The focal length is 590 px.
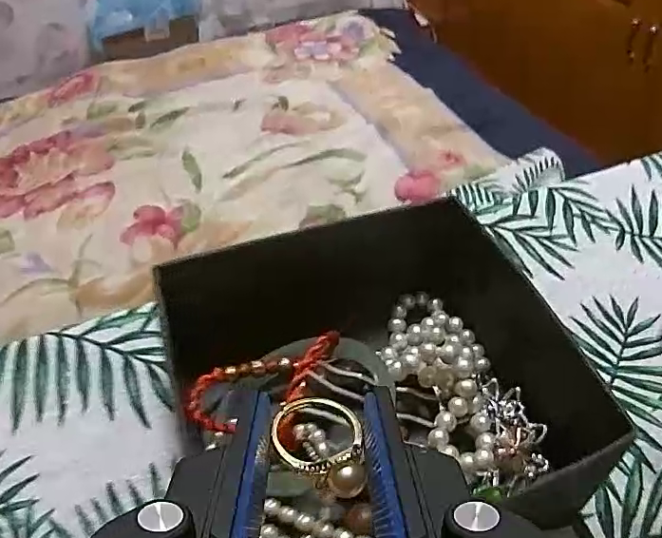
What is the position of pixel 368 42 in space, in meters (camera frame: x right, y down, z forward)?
(0.088, -0.515, 1.261)

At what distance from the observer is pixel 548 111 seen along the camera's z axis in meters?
1.607

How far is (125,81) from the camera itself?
1156mm

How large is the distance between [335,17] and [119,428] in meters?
1.309

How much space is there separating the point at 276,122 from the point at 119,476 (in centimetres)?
86.7

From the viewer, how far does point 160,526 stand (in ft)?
0.244

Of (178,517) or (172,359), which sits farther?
(172,359)

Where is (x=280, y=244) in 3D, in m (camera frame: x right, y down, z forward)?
(-0.019, -0.009, 0.225)

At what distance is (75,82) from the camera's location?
116.3 cm

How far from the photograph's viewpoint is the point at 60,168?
92.8 cm

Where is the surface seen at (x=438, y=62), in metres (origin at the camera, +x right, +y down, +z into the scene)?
(0.232, -0.443, 1.188)

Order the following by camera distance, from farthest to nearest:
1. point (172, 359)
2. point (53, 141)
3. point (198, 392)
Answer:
point (53, 141)
point (198, 392)
point (172, 359)

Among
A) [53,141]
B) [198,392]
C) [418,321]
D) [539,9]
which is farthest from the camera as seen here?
[539,9]

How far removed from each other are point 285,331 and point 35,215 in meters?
0.734

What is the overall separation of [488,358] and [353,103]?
2.918 ft

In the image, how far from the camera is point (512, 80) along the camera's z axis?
1.712 metres

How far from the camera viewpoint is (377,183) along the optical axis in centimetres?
84.4

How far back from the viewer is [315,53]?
1.232 metres

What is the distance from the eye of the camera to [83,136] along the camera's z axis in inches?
39.70

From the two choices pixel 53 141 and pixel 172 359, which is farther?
pixel 53 141

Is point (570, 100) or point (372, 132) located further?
point (570, 100)

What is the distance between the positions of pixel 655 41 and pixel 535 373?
1296 mm

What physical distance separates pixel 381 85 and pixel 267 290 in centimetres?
96.2
